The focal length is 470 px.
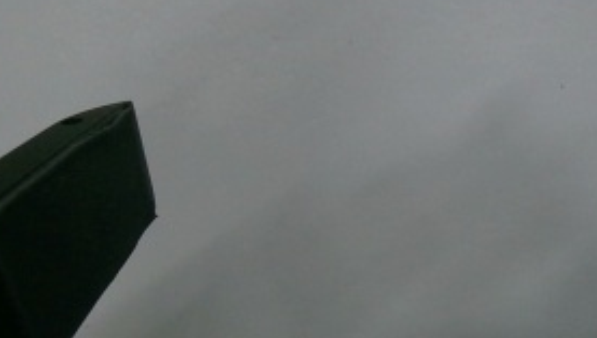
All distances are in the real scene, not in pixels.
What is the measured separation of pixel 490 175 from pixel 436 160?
0.016m

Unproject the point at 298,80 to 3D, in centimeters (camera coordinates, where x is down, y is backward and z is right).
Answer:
(-2.7, -14.6, 0.0)

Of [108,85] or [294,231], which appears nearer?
[294,231]

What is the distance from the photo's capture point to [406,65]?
0.471ft

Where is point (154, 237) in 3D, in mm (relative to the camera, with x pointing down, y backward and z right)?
(19, -137, -40)

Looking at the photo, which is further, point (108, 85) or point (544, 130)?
point (108, 85)

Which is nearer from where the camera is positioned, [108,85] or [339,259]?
[339,259]

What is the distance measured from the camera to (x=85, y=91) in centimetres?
15.3

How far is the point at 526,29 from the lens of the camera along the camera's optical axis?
0.467 ft

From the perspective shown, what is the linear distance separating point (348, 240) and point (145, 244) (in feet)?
0.185

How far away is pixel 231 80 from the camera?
14.8 cm

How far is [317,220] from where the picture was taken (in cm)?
13.3

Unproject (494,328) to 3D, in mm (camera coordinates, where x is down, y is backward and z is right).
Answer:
(42, -118, 52)

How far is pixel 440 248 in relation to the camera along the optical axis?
4.98 inches

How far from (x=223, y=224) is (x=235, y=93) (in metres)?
0.041

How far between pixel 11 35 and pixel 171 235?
3.46 inches

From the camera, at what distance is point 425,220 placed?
0.129 metres

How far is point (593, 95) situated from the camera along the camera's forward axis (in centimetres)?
13.3

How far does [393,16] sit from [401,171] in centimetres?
5.3

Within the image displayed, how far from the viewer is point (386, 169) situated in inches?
5.30

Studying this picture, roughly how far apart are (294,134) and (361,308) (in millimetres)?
54
